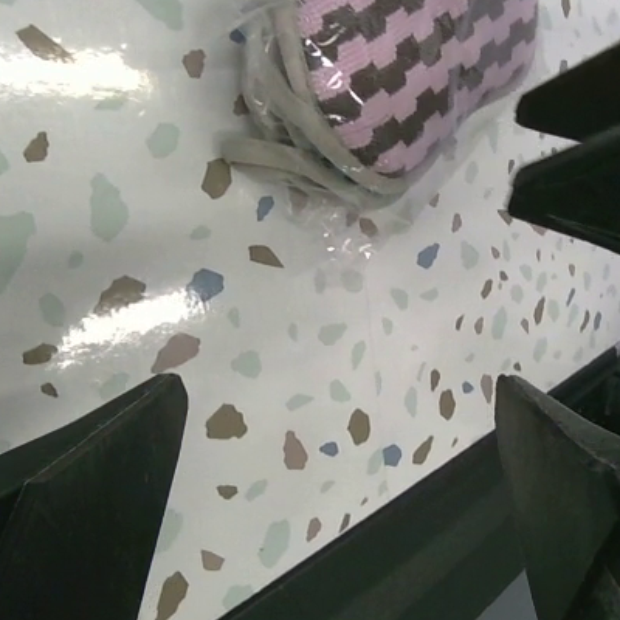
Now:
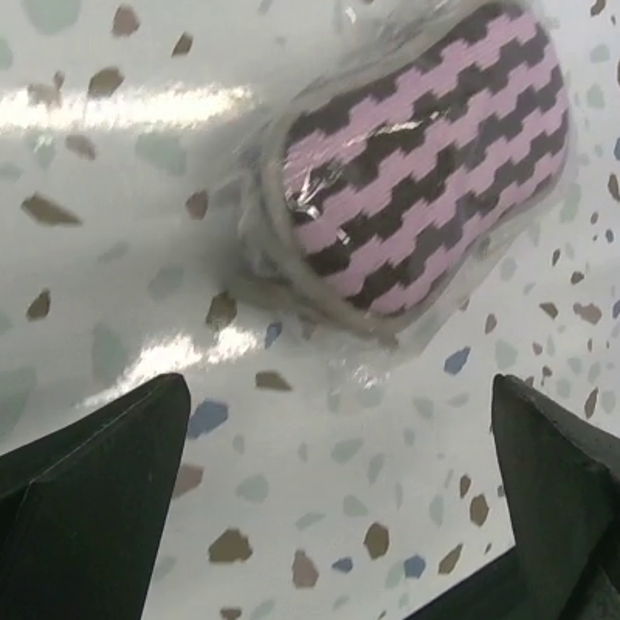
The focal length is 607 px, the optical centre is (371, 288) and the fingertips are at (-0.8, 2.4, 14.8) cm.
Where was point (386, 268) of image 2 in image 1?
[392, 124]
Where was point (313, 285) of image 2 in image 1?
[323, 135]
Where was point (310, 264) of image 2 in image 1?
[322, 111]
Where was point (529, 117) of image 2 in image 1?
[509, 1]
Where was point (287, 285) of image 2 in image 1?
[290, 144]
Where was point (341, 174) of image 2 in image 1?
[353, 22]
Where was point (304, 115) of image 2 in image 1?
out of view
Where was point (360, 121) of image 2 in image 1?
out of view
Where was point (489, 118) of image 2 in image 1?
out of view
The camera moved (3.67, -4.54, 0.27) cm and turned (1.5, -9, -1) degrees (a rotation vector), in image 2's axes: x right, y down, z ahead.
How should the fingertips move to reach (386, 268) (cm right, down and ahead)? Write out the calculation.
Match in image 1: (392, 124)
Lens distortion: small
With the camera's turn undone = (392, 124) rotated by (-1.5, 9, 1) degrees = (491, 139)
Parallax in y = 139 - 268 = -129 px
Pixels from centre = 139 - 288 = -149 px
Depth = (focal length * move down - pixels from centre * move ahead) / parallax = (607 * (-4.54) - (-149) * 0.27) / (-129) = (-2755.78 - (-40.23)) / (-129) = -2715.55 / (-129) = 21.1 cm
Right of the camera = (x - centre x) * depth / focal length = (386 - 371) * 21.1 / 607 = 0.5 cm
Down from the camera = (y - centre y) * depth / focal length = (268 - 288) * 21.1 / 607 = -0.7 cm
Offset = (right, down, depth) - fingertips = (0.5, -0.7, 21.1) - (-0.8, 2.4, 14.8) = (1.3, -3.1, 6.3) cm
Between the fingers? no
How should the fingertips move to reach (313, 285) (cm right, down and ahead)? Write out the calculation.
Match in image 1: (323, 135)
Lens distortion: small
With the camera's turn undone = (323, 135) rotated by (-1.5, 9, 1) degrees = (421, 152)
Parallax in y = 152 - 285 = -133 px
Pixels from centre = 152 - 288 = -136 px
Depth = (focal length * move down - pixels from centre * move ahead) / parallax = (607 * (-4.54) - (-136) * 0.27) / (-133) = (-2755.78 - (-36.72)) / (-133) = -2719.06 / (-133) = 20.4 cm
Right of the camera = (x - centre x) * depth / focal length = (313 - 371) * 20.4 / 607 = -1.9 cm
Down from the camera = (y - centre y) * depth / focal length = (285 - 288) * 20.4 / 607 = -0.1 cm
Offset = (right, down, depth) - fingertips = (-1.9, -0.1, 20.4) - (-0.8, 2.4, 14.8) = (-1.1, -2.5, 5.6) cm
Between the fingers? no
